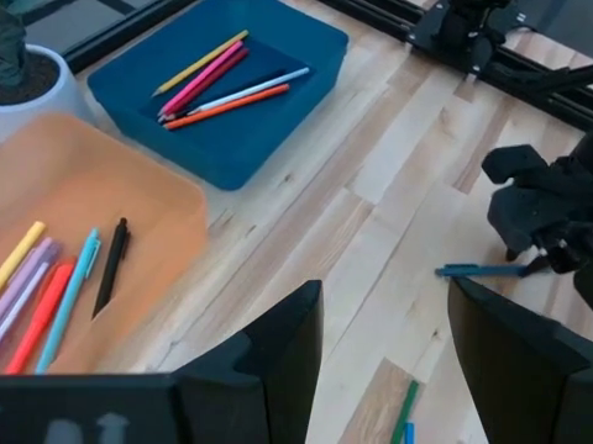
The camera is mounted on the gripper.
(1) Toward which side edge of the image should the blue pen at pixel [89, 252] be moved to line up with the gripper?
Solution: right
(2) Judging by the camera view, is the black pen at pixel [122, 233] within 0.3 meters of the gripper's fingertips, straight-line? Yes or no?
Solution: no
